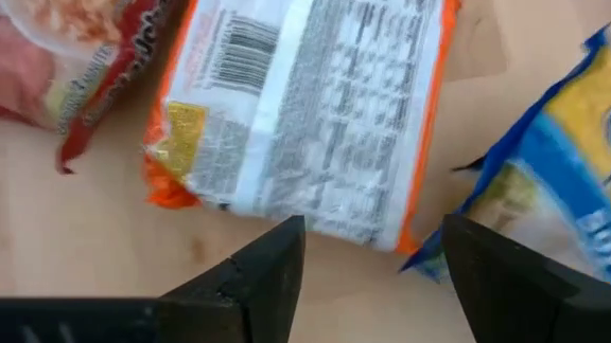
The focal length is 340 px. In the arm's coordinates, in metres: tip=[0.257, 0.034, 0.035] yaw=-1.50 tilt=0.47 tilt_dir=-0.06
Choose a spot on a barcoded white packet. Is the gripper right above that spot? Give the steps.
Barcoded white packet: at (307, 104)
Spot straight below the gripper: (367, 225)
Gap right in the picture ≈ -0.022 m
Gap up in the picture ≈ 0.043 m
Picture right, in the arm's axes = (cos(yaw), sin(yaw)) = (cos(-1.50), sin(-1.50)) = (0.071, -0.997)
Picture up, in the arm's axes = (-sin(yaw), cos(yaw)) = (0.997, 0.071)
Move = gap right * picture right + gap up * picture up = -0.022 * (0.071, -0.997) + 0.043 * (0.997, 0.071) = (0.041, 0.025) m
Goal = tip + move = (0.257, 0.034) + (0.041, 0.025) = (0.298, 0.059) m
Length of the move = sqrt(0.041^2 + 0.025^2) = 0.048 m
Lined up (within 0.02 m)? 0.048 >= 0.02, so no
